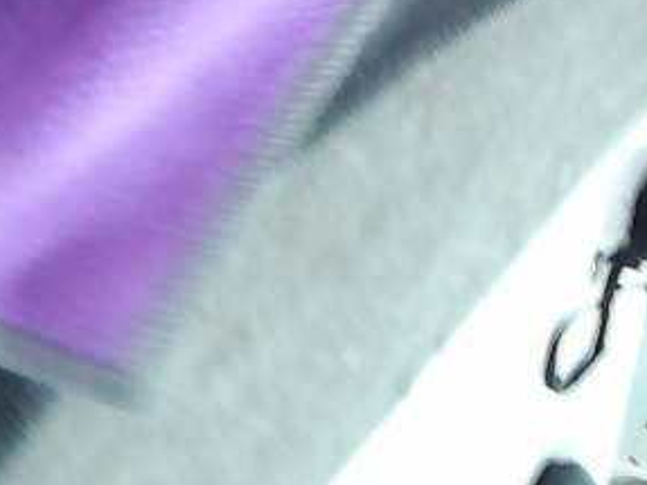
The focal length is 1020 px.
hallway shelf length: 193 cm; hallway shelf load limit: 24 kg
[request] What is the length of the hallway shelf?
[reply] 193 cm
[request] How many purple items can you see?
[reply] There is one purple item.
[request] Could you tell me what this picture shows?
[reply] It is a blurry close-up of a purple item with a grey edge on a pale grey surface, with a bright white area and a thin black loop off to the right.
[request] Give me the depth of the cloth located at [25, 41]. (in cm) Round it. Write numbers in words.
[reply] Fifteen centimetres
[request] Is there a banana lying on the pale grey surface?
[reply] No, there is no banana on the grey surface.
